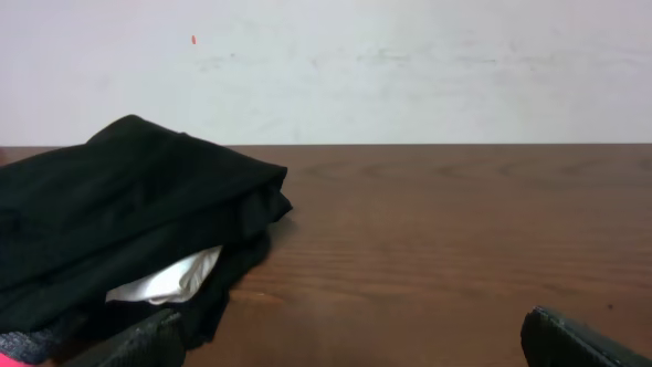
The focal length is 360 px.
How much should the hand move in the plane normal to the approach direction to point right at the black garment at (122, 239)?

Aligning the claw with the black garment at (122, 239) in the gripper's own frame takes 6.1 in to the left and 2.2 in down.

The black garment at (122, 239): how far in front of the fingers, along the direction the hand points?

About 5.1 in along the axis.

